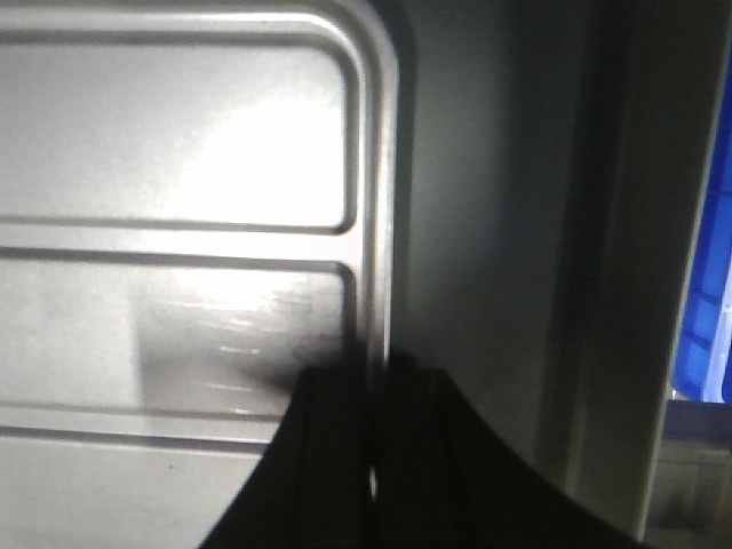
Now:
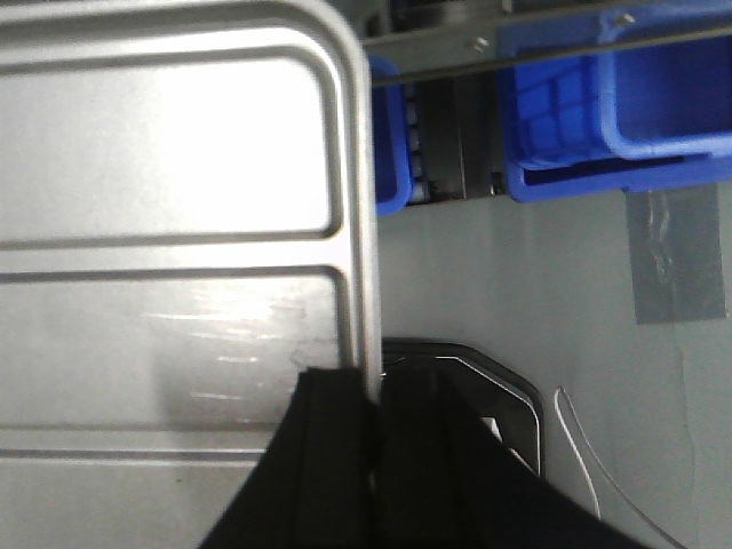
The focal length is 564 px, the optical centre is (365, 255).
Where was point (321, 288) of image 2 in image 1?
[330, 285]
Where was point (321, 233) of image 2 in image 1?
[334, 230]
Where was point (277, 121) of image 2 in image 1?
[294, 114]
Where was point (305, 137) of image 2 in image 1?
[324, 132]
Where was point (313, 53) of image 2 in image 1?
[339, 43]
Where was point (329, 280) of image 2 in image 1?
[339, 278]
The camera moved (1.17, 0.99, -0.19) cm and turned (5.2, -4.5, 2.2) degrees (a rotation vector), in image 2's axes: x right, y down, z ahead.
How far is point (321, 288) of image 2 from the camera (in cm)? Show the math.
Match in image 1: (330, 285)
Lens distortion: small
With the camera's turn undone = (330, 285) rotated by (-5.2, 4.5, -2.2) degrees = (376, 337)
Shift in x = 376 - 321 = 55 px
Pixels from centre = 376 - 365 = 11 px
Depth = (focal length × move right - pixels from centre × move ahead) / shift = (564 × 1.17 - 11 × (-0.19)) / 55 = (659.88 - (-2.09)) / 55 = 661.97 / 55 = 12.0 cm
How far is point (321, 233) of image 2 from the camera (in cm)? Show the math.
Match in image 1: (334, 230)
Lens distortion: small
With the camera's turn undone = (334, 230) rotated by (-5.2, 4.5, -2.2) degrees = (378, 282)
Shift in x = 378 - 321 = 57 px
Pixels from centre = 378 - 365 = 13 px
Depth = (focal length × move right - pixels from centre × move ahead) / shift = (564 × 1.17 - 13 × (-0.19)) / 57 = (659.88 - (-2.47)) / 57 = 662.35 / 57 = 11.6 cm
